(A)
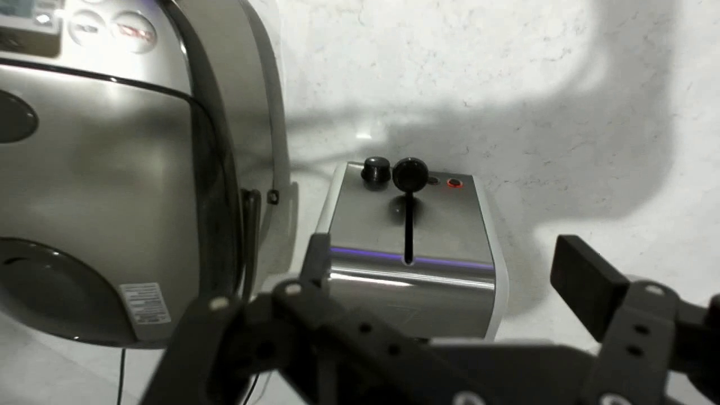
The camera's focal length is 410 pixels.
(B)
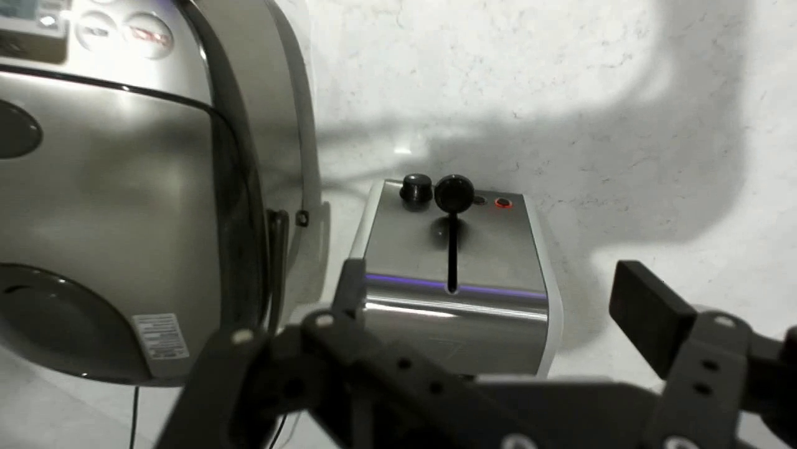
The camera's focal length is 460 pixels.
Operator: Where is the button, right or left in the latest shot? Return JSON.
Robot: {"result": "left"}
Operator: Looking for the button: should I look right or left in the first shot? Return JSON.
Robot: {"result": "left"}
